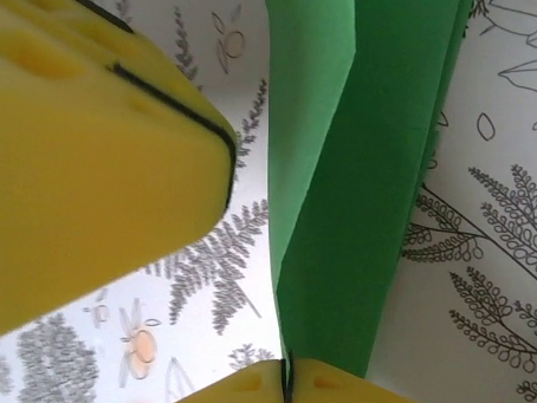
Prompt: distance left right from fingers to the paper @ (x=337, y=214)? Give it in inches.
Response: Right 0.5 in.

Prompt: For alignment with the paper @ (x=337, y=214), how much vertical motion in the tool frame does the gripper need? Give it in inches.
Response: Up 1.0 in.

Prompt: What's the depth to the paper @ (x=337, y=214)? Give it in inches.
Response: ~4.1 in.

